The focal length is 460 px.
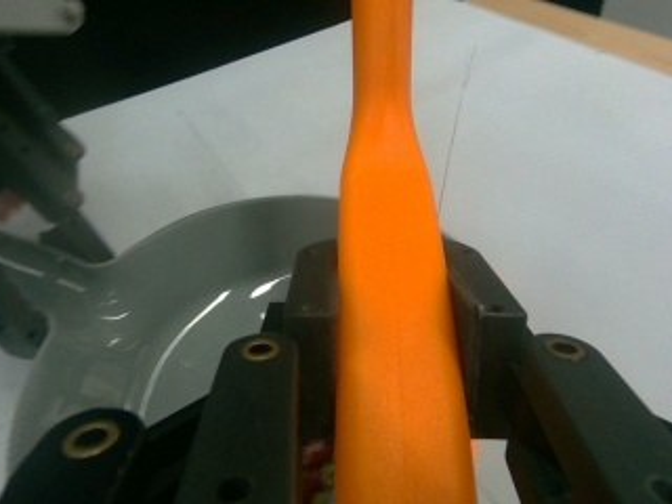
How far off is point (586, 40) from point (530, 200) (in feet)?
0.836

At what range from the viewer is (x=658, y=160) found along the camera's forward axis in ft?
0.843

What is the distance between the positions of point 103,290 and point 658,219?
0.863 ft

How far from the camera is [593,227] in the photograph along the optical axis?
22.7 cm

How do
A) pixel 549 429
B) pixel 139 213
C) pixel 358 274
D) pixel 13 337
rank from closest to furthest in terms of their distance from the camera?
pixel 549 429
pixel 358 274
pixel 13 337
pixel 139 213

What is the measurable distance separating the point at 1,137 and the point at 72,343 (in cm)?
8.2

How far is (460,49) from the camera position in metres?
0.371

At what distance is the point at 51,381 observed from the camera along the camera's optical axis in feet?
0.523

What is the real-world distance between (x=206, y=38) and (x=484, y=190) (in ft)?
1.016

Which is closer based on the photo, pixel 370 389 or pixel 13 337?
pixel 370 389

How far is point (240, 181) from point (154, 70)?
0.689 ft

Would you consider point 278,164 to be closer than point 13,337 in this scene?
No

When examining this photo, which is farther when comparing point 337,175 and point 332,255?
point 337,175

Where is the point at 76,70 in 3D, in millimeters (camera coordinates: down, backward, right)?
(-154, -388, -219)

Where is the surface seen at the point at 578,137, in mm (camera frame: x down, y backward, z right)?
(-71, -278, 150)

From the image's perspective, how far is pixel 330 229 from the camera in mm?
216

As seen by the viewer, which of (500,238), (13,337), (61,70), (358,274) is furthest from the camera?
(61,70)

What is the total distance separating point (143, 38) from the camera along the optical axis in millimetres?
400

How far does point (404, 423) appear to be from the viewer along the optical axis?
0.072 meters

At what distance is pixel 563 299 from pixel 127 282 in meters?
0.188

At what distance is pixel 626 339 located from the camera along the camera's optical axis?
0.185 metres

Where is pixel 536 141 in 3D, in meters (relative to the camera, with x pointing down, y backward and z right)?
(-0.068, -0.279, 0.124)

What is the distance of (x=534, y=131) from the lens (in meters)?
0.287
